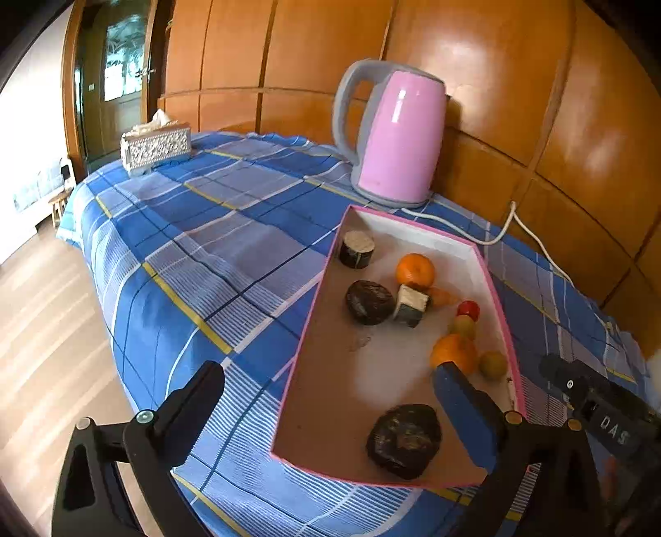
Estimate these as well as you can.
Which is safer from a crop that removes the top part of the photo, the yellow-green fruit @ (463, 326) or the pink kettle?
the yellow-green fruit
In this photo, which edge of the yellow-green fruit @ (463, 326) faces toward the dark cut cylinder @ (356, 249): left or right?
left
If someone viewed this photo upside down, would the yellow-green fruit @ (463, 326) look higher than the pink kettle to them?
yes
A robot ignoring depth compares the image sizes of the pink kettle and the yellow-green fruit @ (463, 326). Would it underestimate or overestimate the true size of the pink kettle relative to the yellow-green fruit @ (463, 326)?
underestimate
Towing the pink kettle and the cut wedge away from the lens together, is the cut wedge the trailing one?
yes
